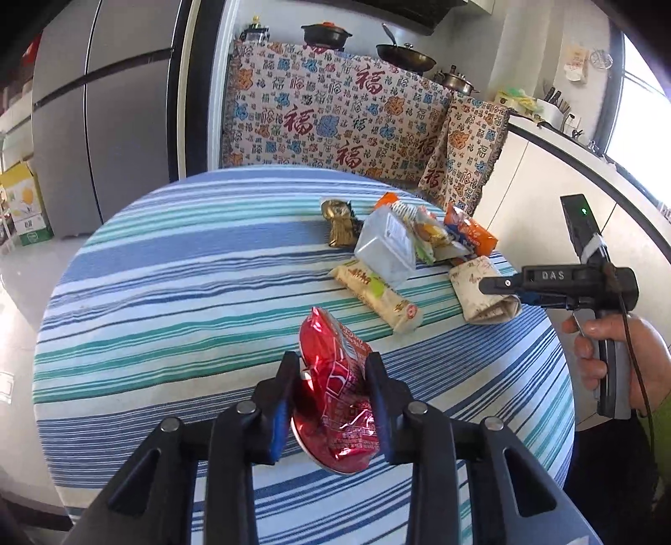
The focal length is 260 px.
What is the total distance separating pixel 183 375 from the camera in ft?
0.50

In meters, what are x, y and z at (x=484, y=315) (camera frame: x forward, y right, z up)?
(0.243, 0.166, -0.028)

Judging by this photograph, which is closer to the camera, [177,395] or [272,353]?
[177,395]

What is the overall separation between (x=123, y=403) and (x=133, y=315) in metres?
0.08

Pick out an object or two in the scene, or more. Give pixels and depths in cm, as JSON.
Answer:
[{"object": "red foil wrapper", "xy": [336, 398], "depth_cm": 9.5}, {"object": "small gold foil wrapper", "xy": [340, 229], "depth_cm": 29.9}]

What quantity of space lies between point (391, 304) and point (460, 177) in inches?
40.10

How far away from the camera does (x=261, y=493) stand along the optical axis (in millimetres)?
111

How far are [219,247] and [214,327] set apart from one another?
4.18 inches

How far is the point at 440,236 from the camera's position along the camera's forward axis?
275 millimetres

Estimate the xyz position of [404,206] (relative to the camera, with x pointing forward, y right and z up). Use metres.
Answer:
(0.362, 0.110, 0.125)

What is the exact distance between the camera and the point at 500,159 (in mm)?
760

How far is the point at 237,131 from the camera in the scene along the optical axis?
0.82 m

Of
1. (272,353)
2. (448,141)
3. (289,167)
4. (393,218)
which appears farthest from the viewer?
(448,141)

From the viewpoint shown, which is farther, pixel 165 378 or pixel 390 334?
pixel 390 334

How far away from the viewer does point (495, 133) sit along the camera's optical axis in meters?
0.72

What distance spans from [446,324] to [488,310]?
0.169ft

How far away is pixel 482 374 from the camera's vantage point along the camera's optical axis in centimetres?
20.4

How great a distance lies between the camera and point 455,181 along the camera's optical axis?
969mm
